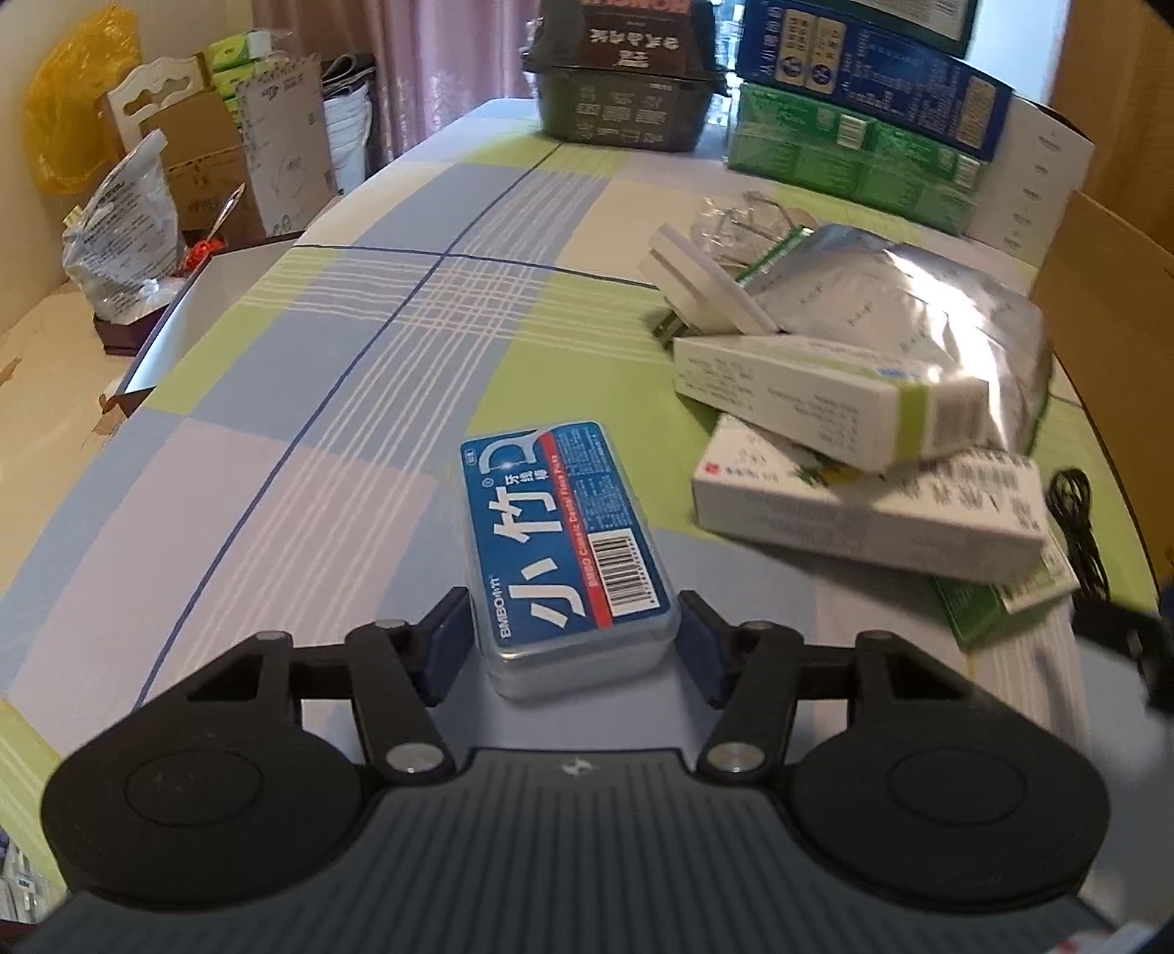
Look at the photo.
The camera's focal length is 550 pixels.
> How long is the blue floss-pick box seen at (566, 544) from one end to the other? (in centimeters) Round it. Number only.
8
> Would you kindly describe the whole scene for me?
A black gripper is positioned over a table with a checked cloth in blue, green and pale tones, with a small labelled case between its jaws. Several cartons, a shiny silver packet and a dark cable lie to the right, and more packages are stacked at the far end. Behind the table there is a pinkish curtain, and bags and cardboard can be seen off to the left.
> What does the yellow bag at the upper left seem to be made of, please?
It seems to be made of thin, translucent plastic.
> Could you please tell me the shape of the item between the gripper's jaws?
It is a flat rectangular box with rounded corners.
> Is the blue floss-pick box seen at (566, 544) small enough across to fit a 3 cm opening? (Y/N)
N
